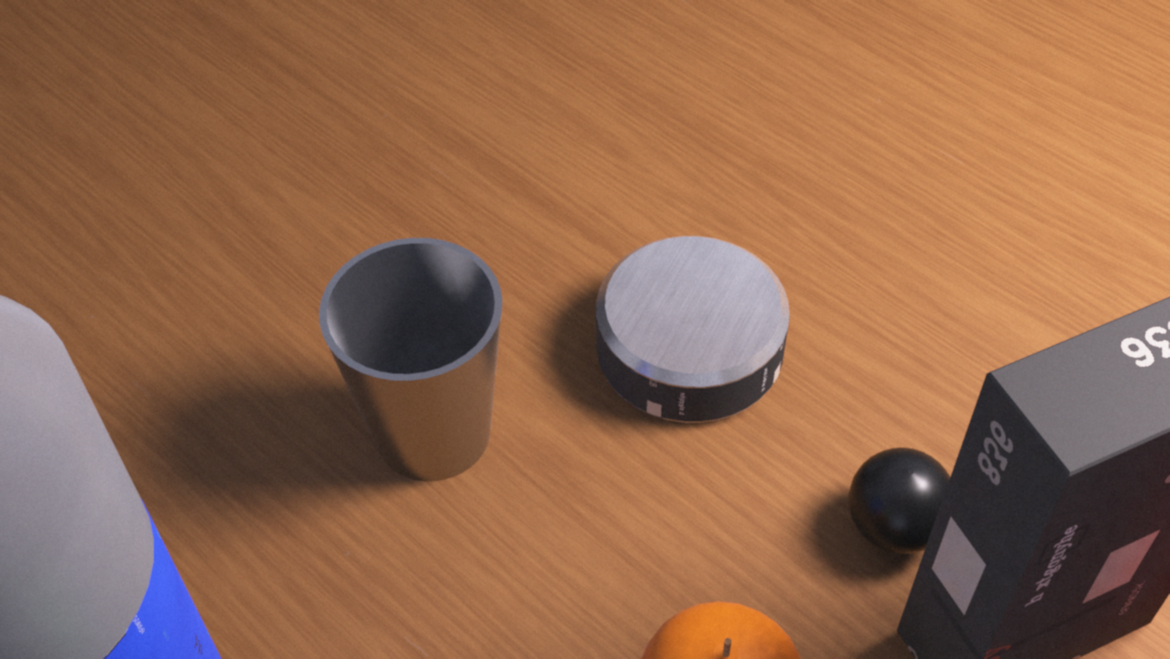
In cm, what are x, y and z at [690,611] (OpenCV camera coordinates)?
(3.8, 10.3, 52.1)

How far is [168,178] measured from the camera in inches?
28.57

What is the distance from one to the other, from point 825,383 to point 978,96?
21.0 cm

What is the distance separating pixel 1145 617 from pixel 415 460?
0.297 metres

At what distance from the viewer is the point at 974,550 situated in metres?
0.478

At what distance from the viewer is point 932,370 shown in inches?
25.39

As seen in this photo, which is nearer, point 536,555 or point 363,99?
point 536,555

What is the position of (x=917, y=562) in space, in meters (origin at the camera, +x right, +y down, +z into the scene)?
(0.136, 0.095, 0.585)

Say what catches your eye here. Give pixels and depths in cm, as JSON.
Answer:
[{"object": "ball", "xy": [897, 498], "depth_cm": 55.8}, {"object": "can", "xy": [691, 329], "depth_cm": 61.7}]

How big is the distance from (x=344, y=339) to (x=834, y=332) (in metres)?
0.227

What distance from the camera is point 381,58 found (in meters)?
0.779

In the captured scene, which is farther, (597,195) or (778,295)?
(597,195)

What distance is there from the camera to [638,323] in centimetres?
61.9

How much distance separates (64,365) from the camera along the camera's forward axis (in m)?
0.360

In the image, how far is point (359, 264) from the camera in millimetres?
574

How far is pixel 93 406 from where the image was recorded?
1.241ft

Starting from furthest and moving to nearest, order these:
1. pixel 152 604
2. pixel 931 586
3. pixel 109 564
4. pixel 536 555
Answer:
pixel 536 555 → pixel 931 586 → pixel 152 604 → pixel 109 564

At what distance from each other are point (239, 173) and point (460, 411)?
9.09 inches
